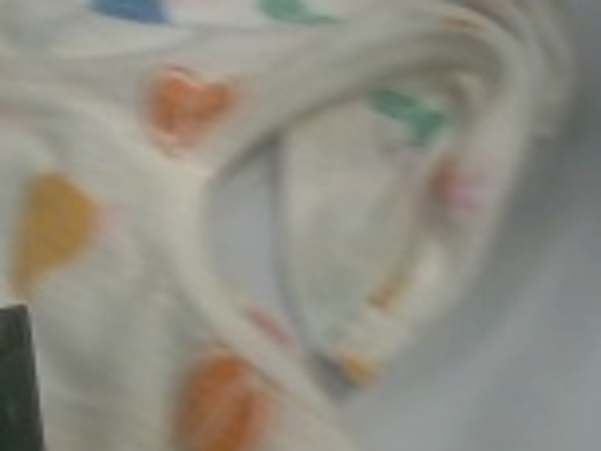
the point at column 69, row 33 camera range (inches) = 10.1
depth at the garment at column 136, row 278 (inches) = 8.1
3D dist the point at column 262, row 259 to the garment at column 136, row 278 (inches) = 1.2
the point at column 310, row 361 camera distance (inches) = 7.8
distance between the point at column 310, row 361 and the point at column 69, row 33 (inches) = 4.9
